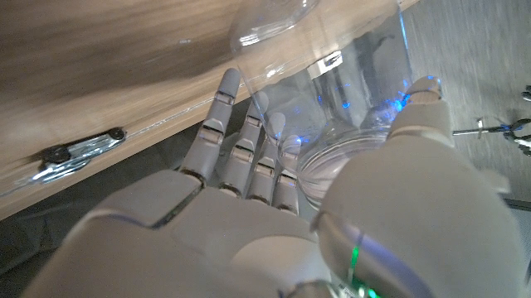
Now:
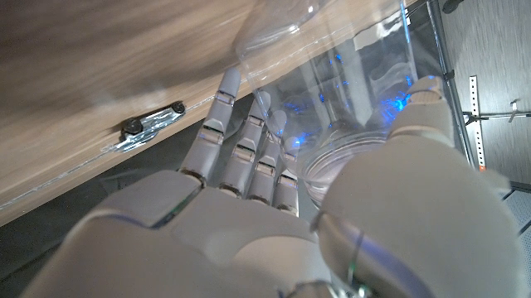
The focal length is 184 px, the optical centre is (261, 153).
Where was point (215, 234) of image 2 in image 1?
moved
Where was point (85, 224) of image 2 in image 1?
on the gripper
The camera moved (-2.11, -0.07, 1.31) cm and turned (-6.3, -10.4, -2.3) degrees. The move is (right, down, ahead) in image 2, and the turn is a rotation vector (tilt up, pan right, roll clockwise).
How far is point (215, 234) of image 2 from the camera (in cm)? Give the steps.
Match in image 1: it moved, so can't triangulate
Depth by eye ≈ 6.1 cm
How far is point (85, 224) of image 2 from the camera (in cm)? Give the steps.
Match in image 1: it moves with the camera, so can't triangulate
Depth by eye ≈ 5.5 cm
